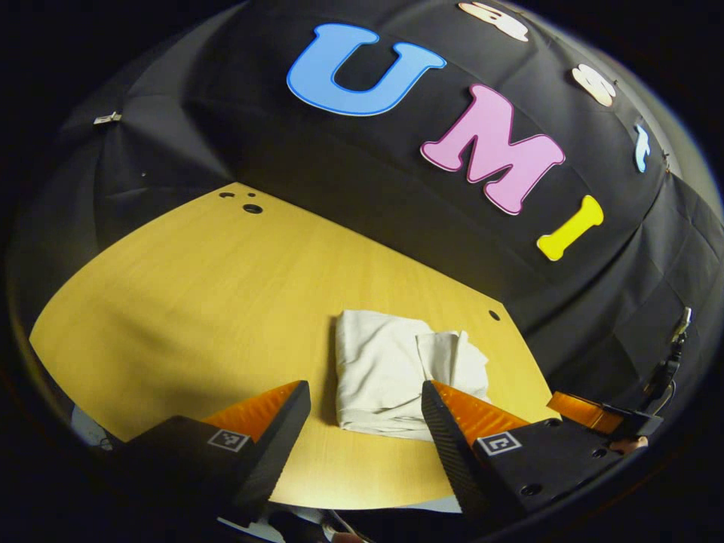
1. I want the depth gap: how far behind point (185, 366) is the wooden table seen at (189, 302)? Round it.
roughly 7 cm
2. how far away is point (526, 331) from the camera in this shot
Round it.
roughly 99 cm
3. Tell me how much more distant point (428, 236) is than point (233, 219). Round it.
roughly 20 cm
4. the depth at point (418, 106)? Round it.
roughly 41 cm
5. What is the depth value of point (344, 311)? Round it.
roughly 37 cm
6. What distance is point (319, 334) from the camera at? Round it.
roughly 36 cm
